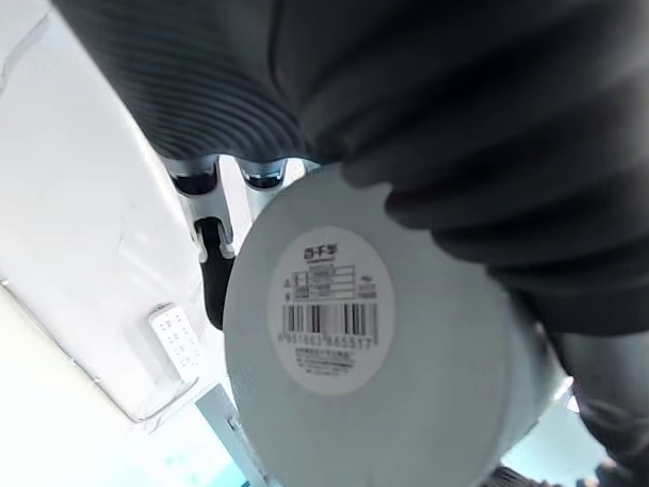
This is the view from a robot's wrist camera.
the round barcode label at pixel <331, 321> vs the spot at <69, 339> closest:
The round barcode label at pixel <331, 321>.
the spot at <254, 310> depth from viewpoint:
11 cm.
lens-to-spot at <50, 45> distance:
46 cm.
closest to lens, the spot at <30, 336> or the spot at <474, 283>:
The spot at <474, 283>.
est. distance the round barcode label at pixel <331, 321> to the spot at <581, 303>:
6 cm.
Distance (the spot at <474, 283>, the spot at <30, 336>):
69 cm.
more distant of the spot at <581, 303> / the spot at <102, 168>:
The spot at <102, 168>.
